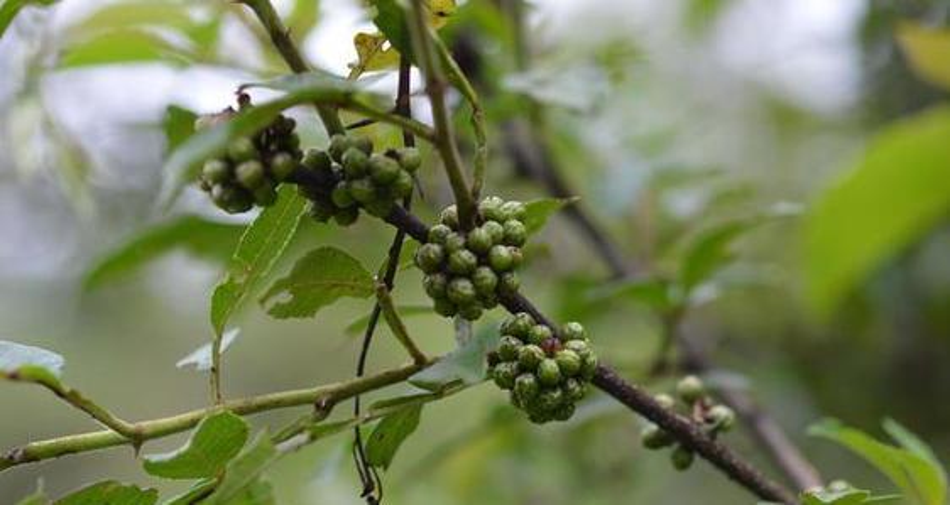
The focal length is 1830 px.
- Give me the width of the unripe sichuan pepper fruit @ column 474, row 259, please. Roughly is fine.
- 17 mm
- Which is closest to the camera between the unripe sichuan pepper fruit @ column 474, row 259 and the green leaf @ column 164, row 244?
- the unripe sichuan pepper fruit
